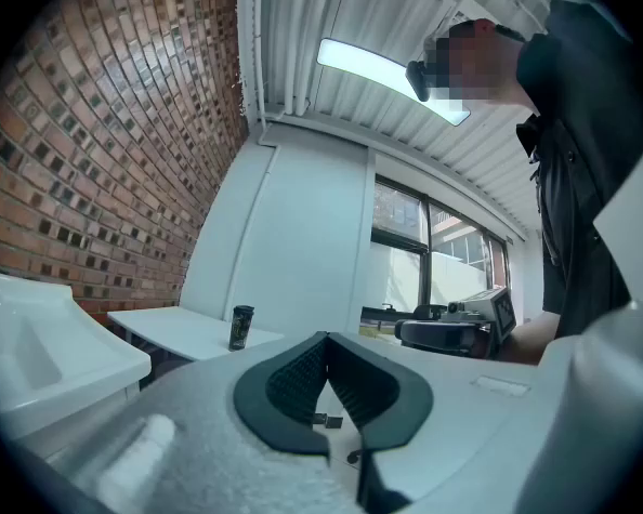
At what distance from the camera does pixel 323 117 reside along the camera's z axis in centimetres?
144.9

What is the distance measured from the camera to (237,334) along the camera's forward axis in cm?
59.1

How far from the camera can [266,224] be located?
123.0 centimetres

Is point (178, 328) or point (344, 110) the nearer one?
point (178, 328)

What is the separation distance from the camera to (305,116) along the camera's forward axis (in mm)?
1405

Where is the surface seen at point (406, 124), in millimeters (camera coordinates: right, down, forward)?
(956, -1493, 1410)

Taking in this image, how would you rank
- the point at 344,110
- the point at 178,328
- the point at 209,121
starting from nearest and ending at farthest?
1. the point at 178,328
2. the point at 209,121
3. the point at 344,110

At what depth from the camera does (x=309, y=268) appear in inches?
48.15

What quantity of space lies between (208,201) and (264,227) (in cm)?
51.8

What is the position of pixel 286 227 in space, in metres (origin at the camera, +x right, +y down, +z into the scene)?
(-0.277, -0.230, 1.254)

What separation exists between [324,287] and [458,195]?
234.4cm

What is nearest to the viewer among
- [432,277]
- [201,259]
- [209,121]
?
[209,121]

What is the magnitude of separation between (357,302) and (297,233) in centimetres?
72.0

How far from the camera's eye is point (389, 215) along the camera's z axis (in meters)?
1.889

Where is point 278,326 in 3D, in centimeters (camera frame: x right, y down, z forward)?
(-30.5, 49.5, 109.5)

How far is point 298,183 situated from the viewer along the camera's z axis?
1357 mm

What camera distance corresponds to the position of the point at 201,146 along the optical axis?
0.808 meters

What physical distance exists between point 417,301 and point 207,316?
2.089 meters

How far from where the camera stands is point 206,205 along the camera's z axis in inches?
43.37

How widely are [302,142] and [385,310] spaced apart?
6.388 ft

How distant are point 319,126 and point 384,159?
83.1cm

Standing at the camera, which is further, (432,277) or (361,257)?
(432,277)
